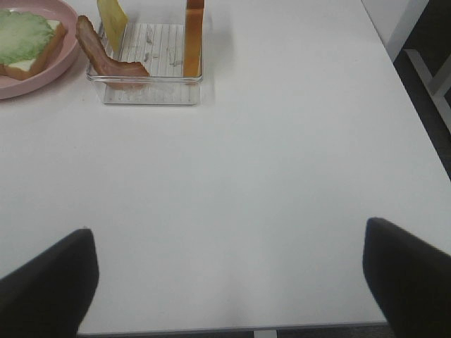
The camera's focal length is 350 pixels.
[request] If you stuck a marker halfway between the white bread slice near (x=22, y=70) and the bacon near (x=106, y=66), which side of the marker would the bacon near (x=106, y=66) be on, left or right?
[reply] right
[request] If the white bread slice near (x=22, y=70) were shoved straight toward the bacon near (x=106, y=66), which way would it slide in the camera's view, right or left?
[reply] right
